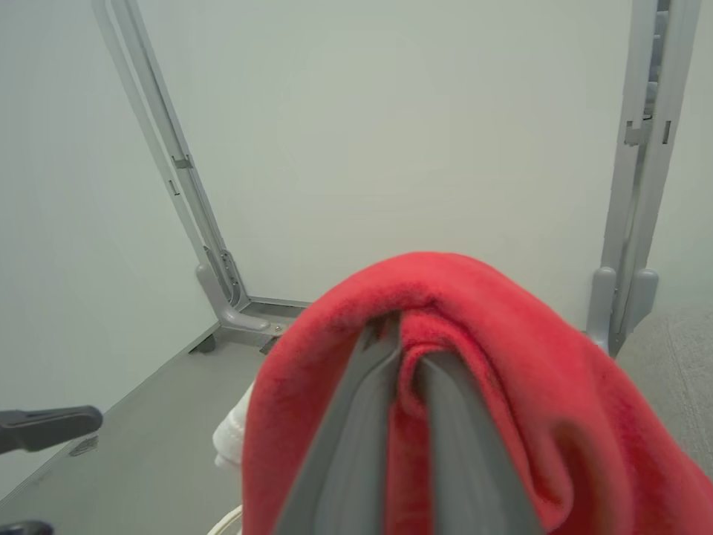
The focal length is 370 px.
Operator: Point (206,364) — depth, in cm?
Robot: Its depth is about 108.0 centimetres.
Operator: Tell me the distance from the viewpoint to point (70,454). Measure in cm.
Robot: Point (70,454) sits about 85.8 centimetres away.
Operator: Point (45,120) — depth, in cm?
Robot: 72.3 centimetres or so.
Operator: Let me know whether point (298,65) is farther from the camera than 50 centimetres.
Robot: yes
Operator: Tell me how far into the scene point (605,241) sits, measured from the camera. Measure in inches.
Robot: About 25.7 inches from the camera.
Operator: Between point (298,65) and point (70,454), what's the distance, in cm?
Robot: About 101.2 centimetres, straight-line.
